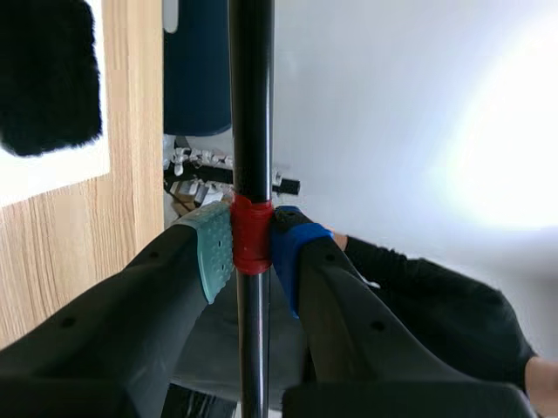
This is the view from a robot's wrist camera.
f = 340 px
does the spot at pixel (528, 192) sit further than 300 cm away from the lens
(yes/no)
No.
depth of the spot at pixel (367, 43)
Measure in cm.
126.0 cm.
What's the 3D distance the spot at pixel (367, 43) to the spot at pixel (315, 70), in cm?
23.0 cm.
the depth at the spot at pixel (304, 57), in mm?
1353 mm.
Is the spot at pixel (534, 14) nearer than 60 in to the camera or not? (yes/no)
Yes.
